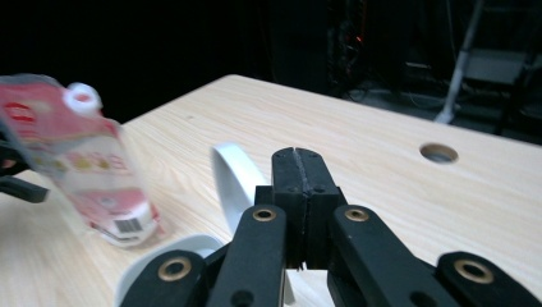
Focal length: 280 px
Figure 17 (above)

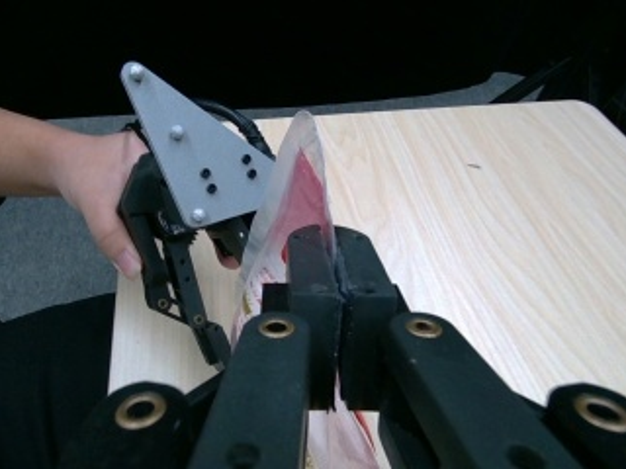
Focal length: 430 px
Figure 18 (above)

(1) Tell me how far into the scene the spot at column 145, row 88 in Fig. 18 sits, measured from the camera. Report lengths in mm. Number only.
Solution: 172
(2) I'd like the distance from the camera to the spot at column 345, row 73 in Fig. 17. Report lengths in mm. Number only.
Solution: 1874
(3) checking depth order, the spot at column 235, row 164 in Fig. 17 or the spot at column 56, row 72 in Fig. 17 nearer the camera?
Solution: spot at column 235, row 164 in Fig. 17
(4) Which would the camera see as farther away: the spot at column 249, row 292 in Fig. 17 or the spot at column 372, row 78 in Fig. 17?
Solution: spot at column 372, row 78 in Fig. 17
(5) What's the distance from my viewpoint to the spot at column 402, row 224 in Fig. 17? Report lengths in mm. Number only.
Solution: 312
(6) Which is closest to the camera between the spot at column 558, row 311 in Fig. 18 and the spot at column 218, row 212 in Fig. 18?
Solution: spot at column 218, row 212 in Fig. 18
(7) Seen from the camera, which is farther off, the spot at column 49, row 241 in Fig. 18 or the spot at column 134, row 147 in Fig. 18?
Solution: spot at column 49, row 241 in Fig. 18
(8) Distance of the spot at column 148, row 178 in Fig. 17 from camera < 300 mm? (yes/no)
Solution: No
